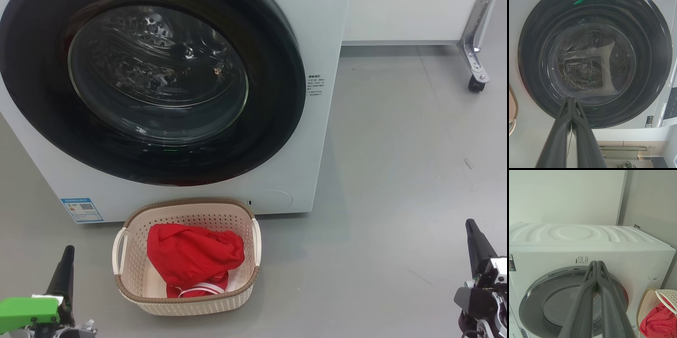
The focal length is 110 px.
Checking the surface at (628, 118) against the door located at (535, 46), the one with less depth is the door located at (535, 46).
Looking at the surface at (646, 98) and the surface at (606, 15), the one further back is the surface at (646, 98).
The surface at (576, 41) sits 398 mm from the camera.
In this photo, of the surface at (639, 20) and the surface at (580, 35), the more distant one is the surface at (580, 35).
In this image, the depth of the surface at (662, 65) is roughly 359 mm.
